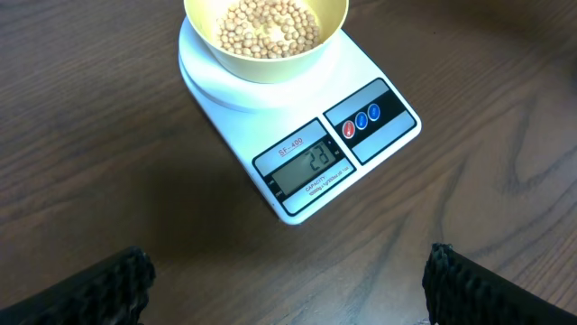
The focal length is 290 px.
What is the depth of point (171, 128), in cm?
26.1
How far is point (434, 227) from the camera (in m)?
0.24
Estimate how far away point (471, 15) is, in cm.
32.5
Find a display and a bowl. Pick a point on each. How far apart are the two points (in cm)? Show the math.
Display: pixel (315, 159), depth ≈ 23.9 cm
Bowl: pixel (257, 70), depth ≈ 20.9 cm
Offset across the image ≈ 7.7 cm
Depth offset = 23.9 - 20.9 = 3.0 cm
Total distance = √(offset across the image² + depth offset²) = √(7.7² + 3.0²) = 8.3 cm
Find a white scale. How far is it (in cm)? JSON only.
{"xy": [311, 129], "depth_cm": 24.4}
